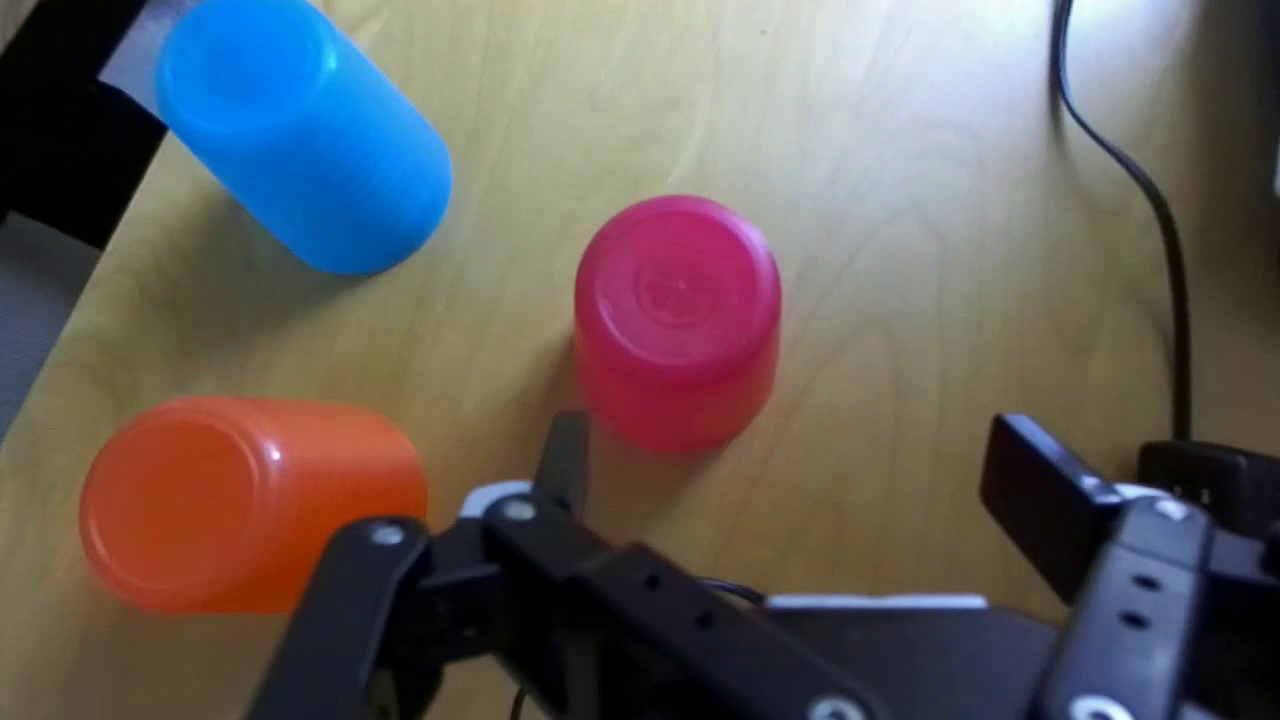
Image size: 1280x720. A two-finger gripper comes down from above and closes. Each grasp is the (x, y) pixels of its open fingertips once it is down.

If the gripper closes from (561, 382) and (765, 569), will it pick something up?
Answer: No

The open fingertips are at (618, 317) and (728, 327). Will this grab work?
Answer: No

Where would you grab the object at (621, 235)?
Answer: [[546, 339], [798, 324]]

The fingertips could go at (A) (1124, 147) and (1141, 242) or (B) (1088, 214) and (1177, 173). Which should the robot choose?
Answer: B

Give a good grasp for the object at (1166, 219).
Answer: [[1102, 206], [1156, 173]]

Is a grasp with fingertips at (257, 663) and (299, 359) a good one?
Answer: Yes

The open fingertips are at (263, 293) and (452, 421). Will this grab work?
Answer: No

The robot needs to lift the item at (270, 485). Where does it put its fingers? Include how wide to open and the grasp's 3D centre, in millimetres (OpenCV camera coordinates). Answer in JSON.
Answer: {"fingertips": [[233, 650], [277, 369]], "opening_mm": 82, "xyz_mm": [-116, 42, 219]}

